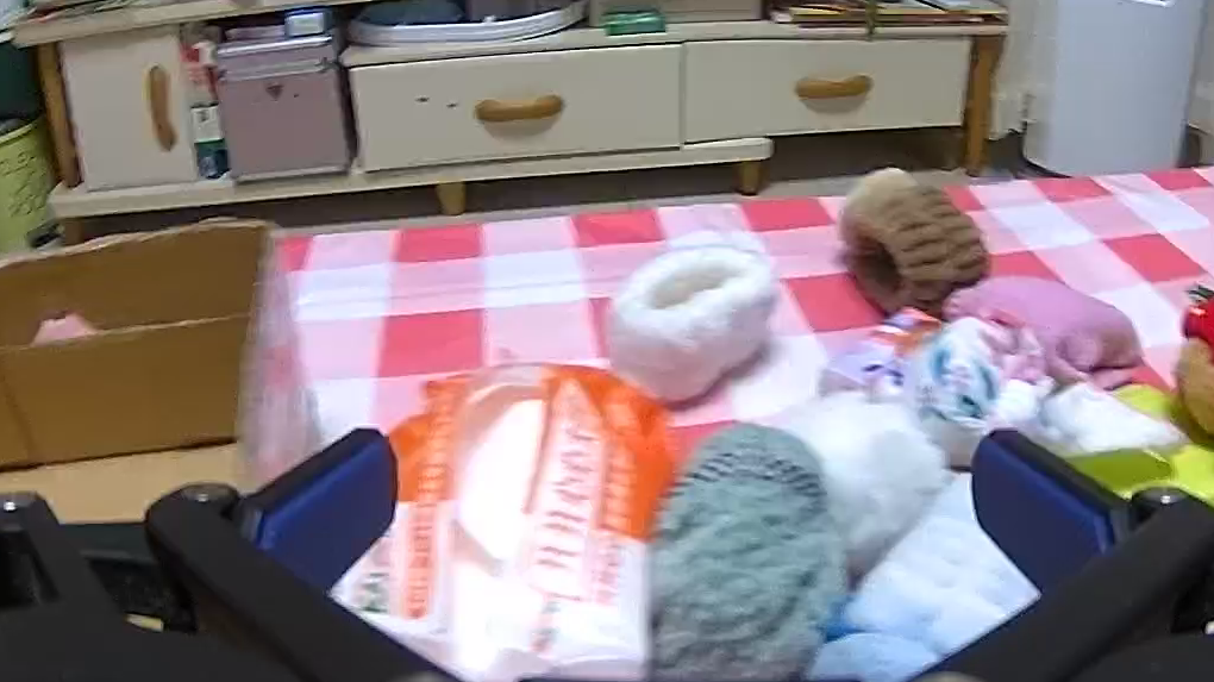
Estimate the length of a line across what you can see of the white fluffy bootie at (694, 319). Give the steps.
Actual span: about 6.4 cm
Edge pixels: (656, 256), (730, 378)
Span in the image = sqrt((730 - 656)^2 + (378 - 256)^2) = 143 px
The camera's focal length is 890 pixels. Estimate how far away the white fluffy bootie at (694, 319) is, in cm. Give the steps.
Depth = focal length * actual span / span in the image = 890 * 6.4 / 143 = 39.8 cm
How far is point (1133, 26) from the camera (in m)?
1.42
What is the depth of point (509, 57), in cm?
136.8
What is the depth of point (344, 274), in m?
0.48
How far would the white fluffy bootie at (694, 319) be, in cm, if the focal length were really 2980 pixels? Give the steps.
Depth = focal length * actual span / span in the image = 2980 * 6.4 / 143 = 133.4 cm
